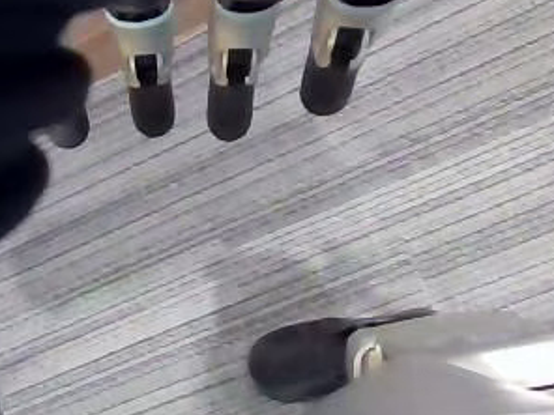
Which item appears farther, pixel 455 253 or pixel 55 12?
pixel 455 253

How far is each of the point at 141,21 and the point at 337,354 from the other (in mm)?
422

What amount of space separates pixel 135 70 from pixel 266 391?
1.411 feet

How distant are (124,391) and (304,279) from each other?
0.206 m

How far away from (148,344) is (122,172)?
17.9cm

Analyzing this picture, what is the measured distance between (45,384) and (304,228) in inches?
12.00

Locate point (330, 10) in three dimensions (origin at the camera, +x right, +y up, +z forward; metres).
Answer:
(0.013, 0.049, 0.153)

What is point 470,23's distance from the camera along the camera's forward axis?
1.992 ft

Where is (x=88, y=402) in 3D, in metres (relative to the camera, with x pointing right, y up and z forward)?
(-0.185, -0.197, 0.574)

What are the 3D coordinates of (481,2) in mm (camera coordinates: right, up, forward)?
(182, 191, 610)

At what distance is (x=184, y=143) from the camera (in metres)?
0.609

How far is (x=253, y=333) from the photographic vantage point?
1.876 ft

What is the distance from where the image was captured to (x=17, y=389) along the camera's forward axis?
22.82 inches

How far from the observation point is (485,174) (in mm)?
580

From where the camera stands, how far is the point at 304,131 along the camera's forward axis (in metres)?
0.600

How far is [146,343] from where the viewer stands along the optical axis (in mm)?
578

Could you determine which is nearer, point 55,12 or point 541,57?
point 55,12

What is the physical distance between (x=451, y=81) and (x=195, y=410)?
38.6 cm

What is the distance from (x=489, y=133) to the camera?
587mm

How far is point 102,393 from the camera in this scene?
0.574 meters
